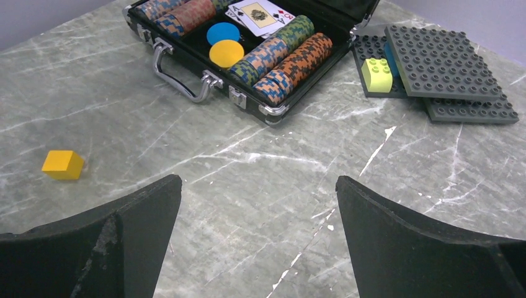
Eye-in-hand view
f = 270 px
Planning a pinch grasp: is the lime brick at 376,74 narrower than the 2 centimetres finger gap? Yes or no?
No

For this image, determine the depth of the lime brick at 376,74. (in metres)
About 0.378 metres.

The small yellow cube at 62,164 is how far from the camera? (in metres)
Its depth is about 0.284 metres.

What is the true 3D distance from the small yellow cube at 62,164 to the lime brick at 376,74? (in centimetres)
40.3 centimetres or so.

